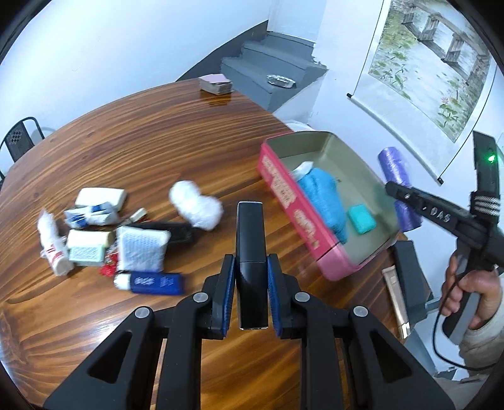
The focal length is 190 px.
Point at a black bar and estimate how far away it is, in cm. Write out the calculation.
Pixel: (250, 233)
Endpoints: (235, 265), (267, 265)
Apparent span = 267 - 235 = 32 px
Physical span ≈ 1.8 cm
Distance from the camera = focal length * physical span / apparent span = 190 * 1.8 / 32 = 10.7 cm
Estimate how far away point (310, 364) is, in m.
0.043
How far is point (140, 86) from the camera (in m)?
1.287
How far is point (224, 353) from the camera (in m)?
0.175
